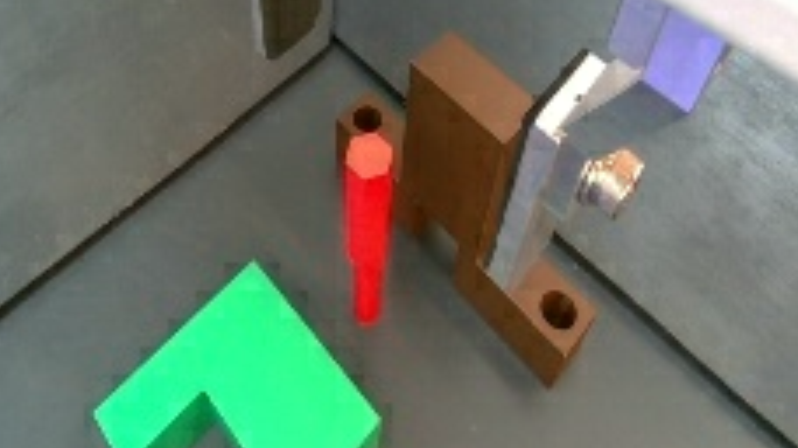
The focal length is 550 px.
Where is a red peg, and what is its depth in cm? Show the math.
Pixel: (369, 225)
Opposite edges: (369, 134), (369, 323)
Size in pixels = 323 - 134 = 189 px
Physical size ≈ 9.9 cm
Distance = focal length · physical size / size in pixels = 550 · 9.9 / 189 = 28.8 cm
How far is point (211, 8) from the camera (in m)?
0.378
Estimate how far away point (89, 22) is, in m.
0.336
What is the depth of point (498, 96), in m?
0.266
